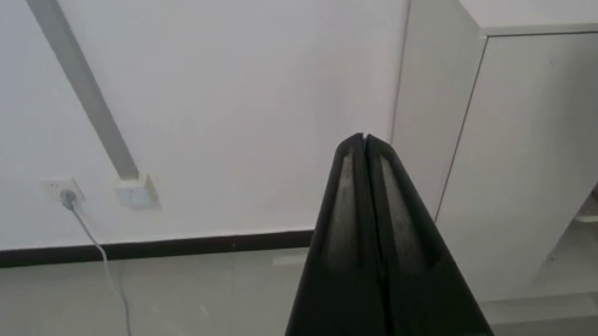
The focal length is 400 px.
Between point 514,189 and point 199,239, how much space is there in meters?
0.818

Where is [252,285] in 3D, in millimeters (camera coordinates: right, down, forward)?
(-123, 319, 1093)

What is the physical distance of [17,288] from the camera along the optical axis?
112.9 cm

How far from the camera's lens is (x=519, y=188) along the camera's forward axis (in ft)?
1.872

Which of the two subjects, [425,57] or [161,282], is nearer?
[425,57]

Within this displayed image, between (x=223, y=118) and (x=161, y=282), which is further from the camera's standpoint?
(x=161, y=282)

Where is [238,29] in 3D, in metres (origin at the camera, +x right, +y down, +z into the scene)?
(-0.105, -0.242, 0.702)

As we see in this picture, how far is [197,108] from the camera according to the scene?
81.4cm

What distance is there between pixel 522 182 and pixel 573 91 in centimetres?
16.1

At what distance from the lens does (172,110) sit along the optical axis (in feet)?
2.681

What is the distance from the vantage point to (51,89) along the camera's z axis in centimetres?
78.0

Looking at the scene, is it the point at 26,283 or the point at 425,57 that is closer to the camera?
the point at 425,57

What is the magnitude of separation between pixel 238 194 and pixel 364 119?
0.369 metres

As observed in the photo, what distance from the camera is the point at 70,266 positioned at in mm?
1162

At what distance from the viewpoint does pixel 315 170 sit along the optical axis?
0.951 metres

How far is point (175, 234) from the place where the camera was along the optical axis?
1.099 metres

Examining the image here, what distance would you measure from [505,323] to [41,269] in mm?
1254

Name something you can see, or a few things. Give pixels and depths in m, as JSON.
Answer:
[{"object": "cabinet", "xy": [528, 124], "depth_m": 0.478}]
